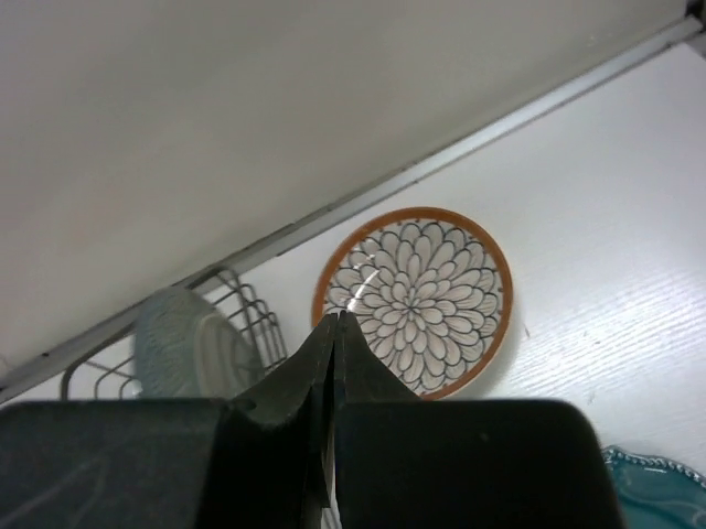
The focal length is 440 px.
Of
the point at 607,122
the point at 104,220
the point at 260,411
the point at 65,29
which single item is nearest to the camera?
the point at 260,411

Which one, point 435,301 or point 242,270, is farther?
point 242,270

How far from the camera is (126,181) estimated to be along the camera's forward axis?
18.62 inches

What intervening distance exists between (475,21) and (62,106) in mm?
394

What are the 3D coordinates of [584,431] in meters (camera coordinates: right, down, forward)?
(0.017, 0.012, 0.033)

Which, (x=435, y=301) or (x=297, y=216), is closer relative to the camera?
(x=435, y=301)

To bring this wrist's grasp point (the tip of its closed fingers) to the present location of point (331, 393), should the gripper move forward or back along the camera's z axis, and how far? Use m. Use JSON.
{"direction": "back", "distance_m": 0.064}

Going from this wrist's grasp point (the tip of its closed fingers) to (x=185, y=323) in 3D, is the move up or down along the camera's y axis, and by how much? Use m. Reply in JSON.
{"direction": "down", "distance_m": 0.025}

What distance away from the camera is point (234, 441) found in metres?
0.038

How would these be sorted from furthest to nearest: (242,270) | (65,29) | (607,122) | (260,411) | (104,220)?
(242,270), (104,220), (607,122), (65,29), (260,411)

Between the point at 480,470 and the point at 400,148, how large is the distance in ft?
1.709

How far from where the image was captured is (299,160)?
50.7 centimetres

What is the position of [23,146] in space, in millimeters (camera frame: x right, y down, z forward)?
(-316, -116, 411)

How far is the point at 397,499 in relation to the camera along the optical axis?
0.029 meters

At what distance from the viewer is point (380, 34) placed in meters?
0.406

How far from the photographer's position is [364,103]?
46.4 centimetres

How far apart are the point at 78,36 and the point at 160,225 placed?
233mm

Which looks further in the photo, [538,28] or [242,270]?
[242,270]

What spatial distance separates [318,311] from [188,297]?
145 mm

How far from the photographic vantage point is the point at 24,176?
43.8cm

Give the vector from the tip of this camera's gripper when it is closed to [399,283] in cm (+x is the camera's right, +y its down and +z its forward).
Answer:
(5.2, -0.2, 31.0)

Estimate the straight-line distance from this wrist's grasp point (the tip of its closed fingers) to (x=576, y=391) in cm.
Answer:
29.0

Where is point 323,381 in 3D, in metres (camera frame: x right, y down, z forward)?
(-0.006, 0.023, 0.088)

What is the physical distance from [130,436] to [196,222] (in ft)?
1.811

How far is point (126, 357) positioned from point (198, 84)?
1.313ft

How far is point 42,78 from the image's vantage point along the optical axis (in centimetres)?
36.7

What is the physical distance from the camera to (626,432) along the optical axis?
330mm
